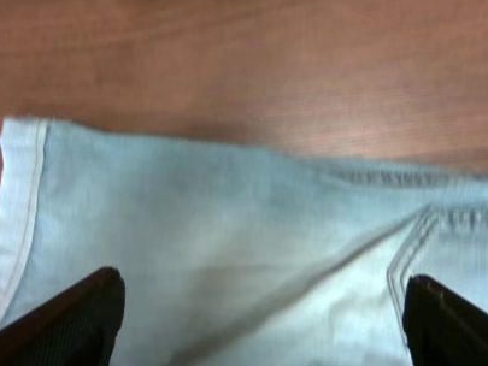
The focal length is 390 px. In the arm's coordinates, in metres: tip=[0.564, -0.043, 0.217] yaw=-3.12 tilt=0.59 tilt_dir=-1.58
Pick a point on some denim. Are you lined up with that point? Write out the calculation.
Denim: pixel (266, 245)
Going straight down, the gripper lands at: (259, 229)
Gap right in the image ≈ 0.007 m
Gap up in the image ≈ -0.012 m
Image right, in the arm's axes = (cos(yaw), sin(yaw)) = (cos(-3.12), sin(-3.12)) = (-1.000, -0.022)
Image up, in the arm's axes = (-sin(yaw), cos(yaw)) = (0.022, -1.000)
Move = gap right × image right + gap up × image up = 0.007 × (-1.000, -0.022) + (-0.012) × (0.022, -1.000) = (-0.007, 0.012) m
New position = tip + move = (0.564, -0.043) + (-0.007, 0.012) = (0.557, -0.031) m
Distance to move = √((-0.007)² + 0.012²) = 0.014 m
Lined up (within 0.02 m)? 0.014 < 0.02, so yes
